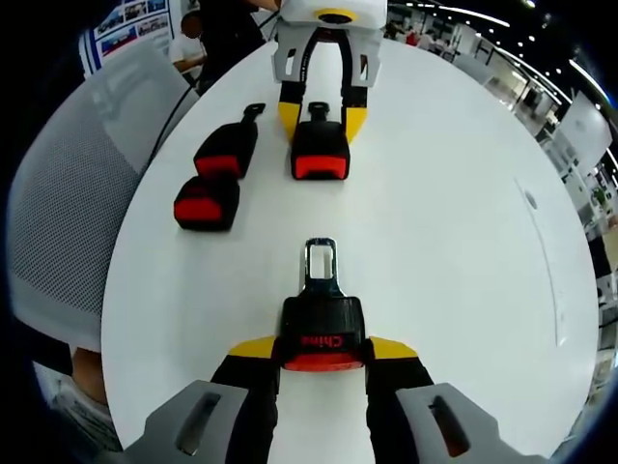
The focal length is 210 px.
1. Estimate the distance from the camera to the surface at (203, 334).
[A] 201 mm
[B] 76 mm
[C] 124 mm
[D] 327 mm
C
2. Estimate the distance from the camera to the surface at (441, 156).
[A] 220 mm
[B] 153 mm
A
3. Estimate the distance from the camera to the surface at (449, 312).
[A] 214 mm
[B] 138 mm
B
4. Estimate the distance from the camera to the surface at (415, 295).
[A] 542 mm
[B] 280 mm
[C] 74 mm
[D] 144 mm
D
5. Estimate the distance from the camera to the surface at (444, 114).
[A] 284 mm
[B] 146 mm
A
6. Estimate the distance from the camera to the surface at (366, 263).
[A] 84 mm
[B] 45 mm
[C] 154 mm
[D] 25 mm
C
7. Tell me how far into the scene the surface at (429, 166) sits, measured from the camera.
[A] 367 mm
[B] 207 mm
B
